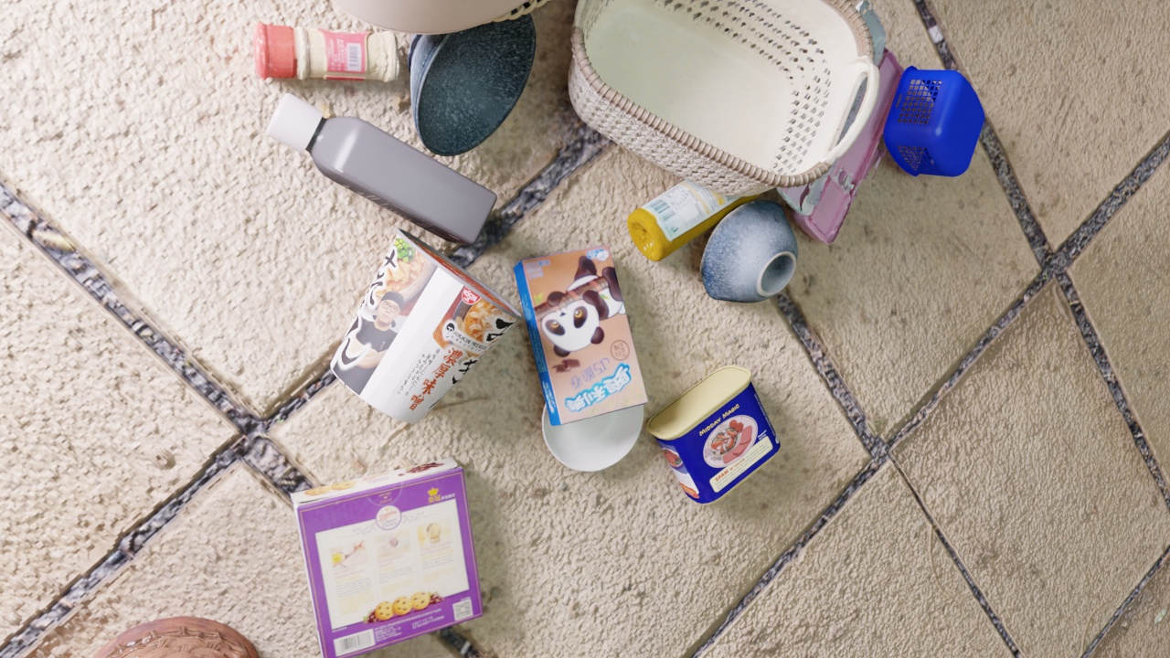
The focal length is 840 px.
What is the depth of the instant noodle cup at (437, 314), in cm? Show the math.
Edges: (461, 268), (364, 402)
Physical size ≈ 13.5 cm
Size in pixels = √((461 - 364)² + (402 - 268)²) = 165 px
Distance from the camera = focal length × physical size / size in pixels = 840 × 13.5 / 165 = 68.7 cm
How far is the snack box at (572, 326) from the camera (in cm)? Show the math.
Edges: (561, 252), (599, 416)
Physical size ≈ 15.2 cm
Size in pixels = √((599 - 561)² + (416 - 252)²) = 168 px
Distance from the camera = focal length × physical size / size in pixels = 840 × 15.2 / 168 = 76.0 cm
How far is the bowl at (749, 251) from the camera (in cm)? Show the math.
Edges: (750, 201), (750, 303)
Physical size ≈ 9.8 cm
Size in pixels = 303 - 201 = 102 px
Distance from the camera = focal length × physical size / size in pixels = 840 × 9.8 / 102 = 80.7 cm
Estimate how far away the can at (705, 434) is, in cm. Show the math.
Edges: (669, 465), (761, 402)
Physical size ≈ 11.2 cm
Size in pixels = √((761 - 669)² + (465 - 402)²) = 112 px
Distance from the camera = focal length × physical size / size in pixels = 840 × 11.2 / 112 = 84.0 cm
